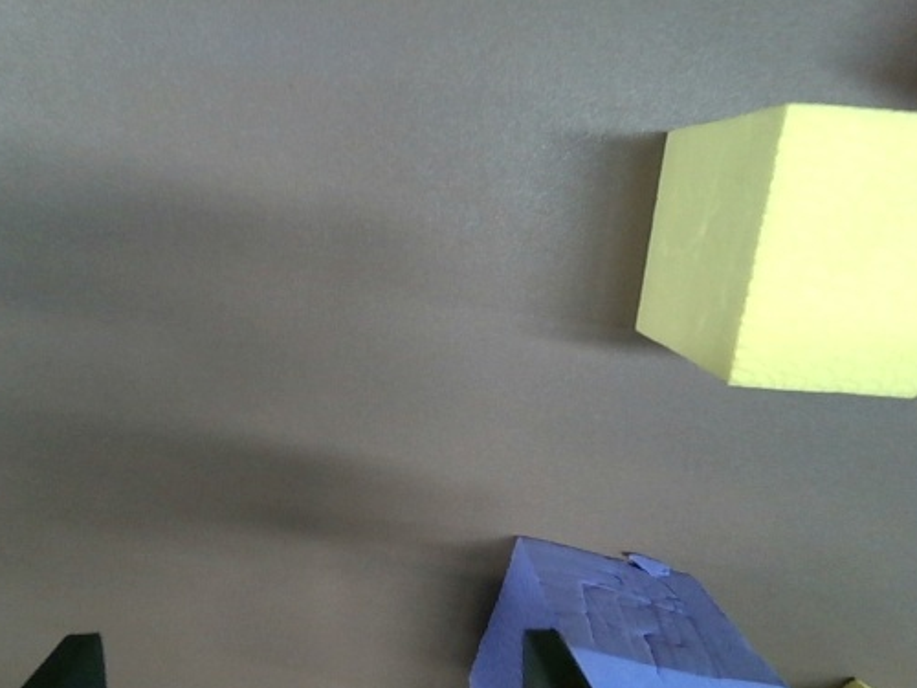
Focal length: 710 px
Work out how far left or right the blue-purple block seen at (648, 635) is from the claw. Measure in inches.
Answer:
Estimate: 3.6 inches right.
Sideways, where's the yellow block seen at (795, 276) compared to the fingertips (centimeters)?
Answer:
It comes to 10.4 centimeters right.
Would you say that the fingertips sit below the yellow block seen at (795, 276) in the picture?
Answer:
Yes.
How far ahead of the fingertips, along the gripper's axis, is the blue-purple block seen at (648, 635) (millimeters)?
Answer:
Approx. 31 millimeters.
